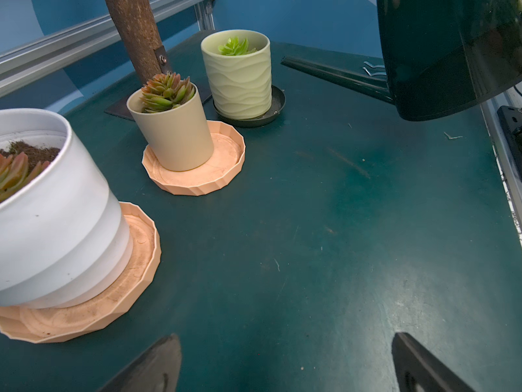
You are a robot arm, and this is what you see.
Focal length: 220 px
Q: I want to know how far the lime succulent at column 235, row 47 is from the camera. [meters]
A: 0.352 meters
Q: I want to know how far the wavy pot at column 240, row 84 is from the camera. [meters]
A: 0.333 meters
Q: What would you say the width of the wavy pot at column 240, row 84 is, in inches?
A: 4.0 inches
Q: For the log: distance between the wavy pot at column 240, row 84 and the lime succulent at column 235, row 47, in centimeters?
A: 7.0 centimeters
